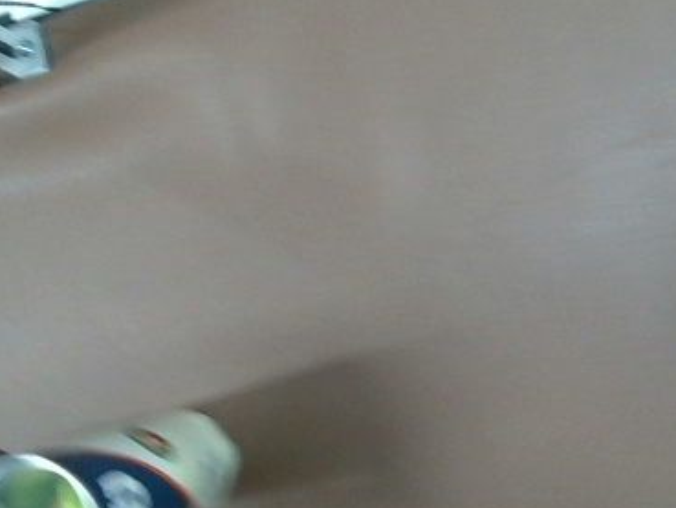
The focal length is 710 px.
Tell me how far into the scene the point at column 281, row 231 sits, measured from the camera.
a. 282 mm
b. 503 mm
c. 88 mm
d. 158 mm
b.
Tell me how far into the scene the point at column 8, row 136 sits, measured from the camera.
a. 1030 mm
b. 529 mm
b.
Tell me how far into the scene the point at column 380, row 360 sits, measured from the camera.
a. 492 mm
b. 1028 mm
a.
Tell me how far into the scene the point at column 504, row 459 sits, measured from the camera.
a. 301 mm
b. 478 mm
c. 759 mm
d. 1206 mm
b.
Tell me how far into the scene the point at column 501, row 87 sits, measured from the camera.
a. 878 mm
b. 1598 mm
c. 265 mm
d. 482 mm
d.
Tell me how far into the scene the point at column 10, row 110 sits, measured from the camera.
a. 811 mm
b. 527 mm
b.
